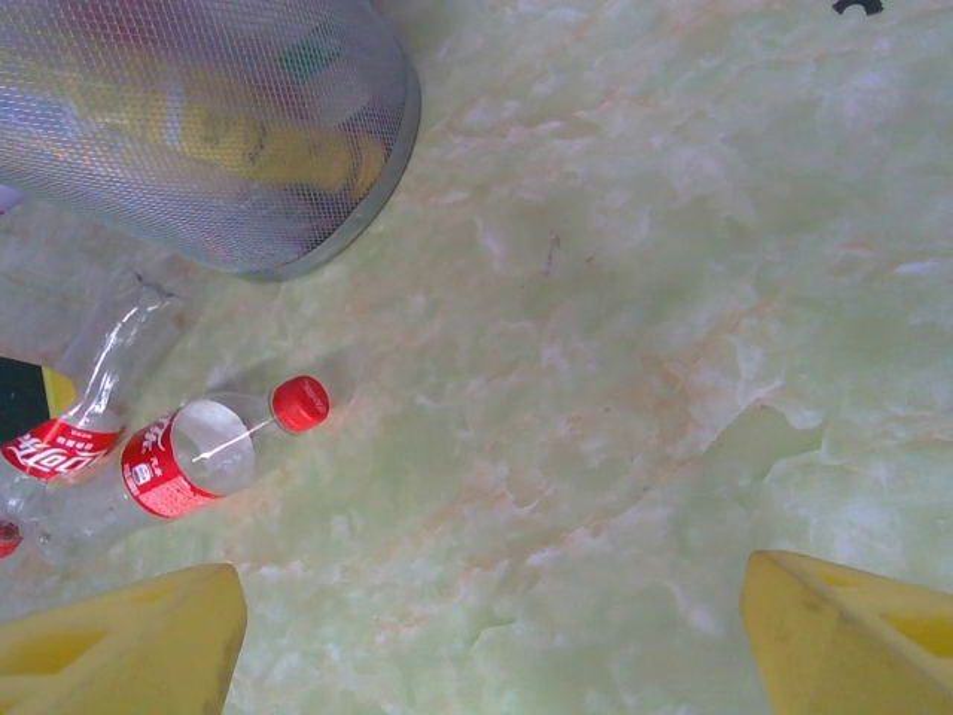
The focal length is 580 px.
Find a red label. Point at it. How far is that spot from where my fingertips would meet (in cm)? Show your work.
Where the fingertips would meet: at (491, 585), depth ~ 9.3 cm
Red label: at (160, 487), depth ~ 33.3 cm
Forward = object depth - fingertip depth = 33.3 - 9.3 = 24.0 cm
Right of the fingertips ~ -18.8 cm
Down from the fingertips ~ 3.8 cm
Distance = sqrt(forward**2 + right**2 + down**2) = sqrt(24.0**2 + (-18.8)**2 + 3.8**2) = 30.7 cm
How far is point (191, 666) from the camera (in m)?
0.079
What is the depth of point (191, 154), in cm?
29.3
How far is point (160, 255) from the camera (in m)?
0.500
